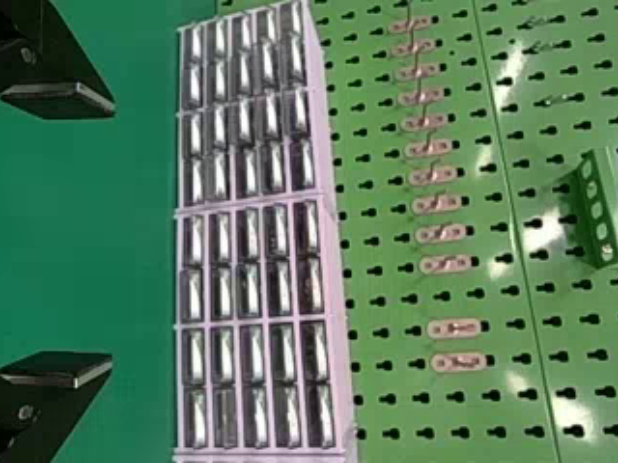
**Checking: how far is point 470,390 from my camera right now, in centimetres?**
Somewhere near 61.7 cm.

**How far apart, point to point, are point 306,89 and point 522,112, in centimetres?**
~36.9 cm

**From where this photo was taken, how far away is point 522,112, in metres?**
0.692 m.

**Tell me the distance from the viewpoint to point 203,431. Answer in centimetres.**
I'd estimate 53.3 cm.

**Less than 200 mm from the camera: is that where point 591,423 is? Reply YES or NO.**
NO

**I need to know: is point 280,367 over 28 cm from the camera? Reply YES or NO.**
YES

